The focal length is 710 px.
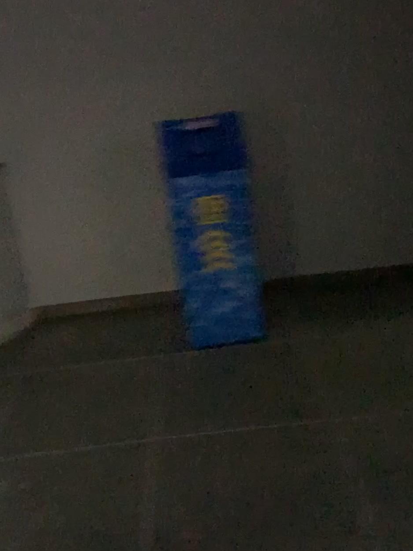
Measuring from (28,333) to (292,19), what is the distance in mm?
2164

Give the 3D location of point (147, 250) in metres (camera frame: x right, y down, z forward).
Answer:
(-0.33, -0.14, 3.95)

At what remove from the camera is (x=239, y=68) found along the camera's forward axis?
3637 mm

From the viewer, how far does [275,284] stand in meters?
4.01

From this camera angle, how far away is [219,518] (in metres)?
2.19

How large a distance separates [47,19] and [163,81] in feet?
2.19

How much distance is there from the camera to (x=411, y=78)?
3668mm

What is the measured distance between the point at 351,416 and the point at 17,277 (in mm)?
2134

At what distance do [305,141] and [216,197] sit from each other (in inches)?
33.7

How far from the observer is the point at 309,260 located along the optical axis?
3990 millimetres

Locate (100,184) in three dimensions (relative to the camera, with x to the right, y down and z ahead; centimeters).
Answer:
(-58, -50, 381)

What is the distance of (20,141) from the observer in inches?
146

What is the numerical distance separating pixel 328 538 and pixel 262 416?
72 cm

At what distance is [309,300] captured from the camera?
3783 mm

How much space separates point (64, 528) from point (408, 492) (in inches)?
42.2

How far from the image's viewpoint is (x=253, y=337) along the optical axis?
11.1ft

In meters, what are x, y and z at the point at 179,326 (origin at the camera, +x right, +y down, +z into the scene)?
(-0.13, 0.25, 3.49)

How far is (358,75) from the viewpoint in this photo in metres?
3.66
